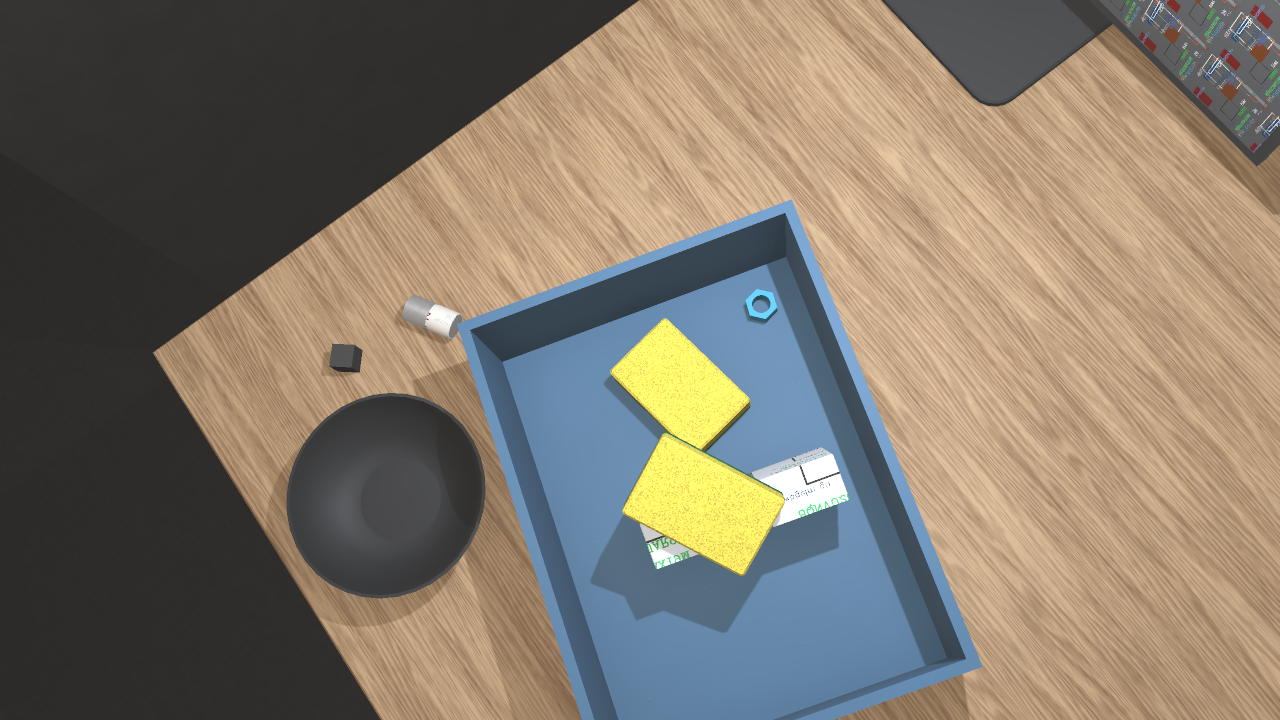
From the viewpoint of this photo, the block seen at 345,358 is 112.8 centimetres away.
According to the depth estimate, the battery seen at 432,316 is 112.3 centimetres from the camera.
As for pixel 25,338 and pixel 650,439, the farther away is pixel 25,338.
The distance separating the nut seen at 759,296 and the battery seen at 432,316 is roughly 30.3 centimetres.
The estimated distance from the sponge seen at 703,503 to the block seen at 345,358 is 38.4 centimetres.
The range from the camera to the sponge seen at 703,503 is 96.2 centimetres.
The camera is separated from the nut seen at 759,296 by 110.2 centimetres.
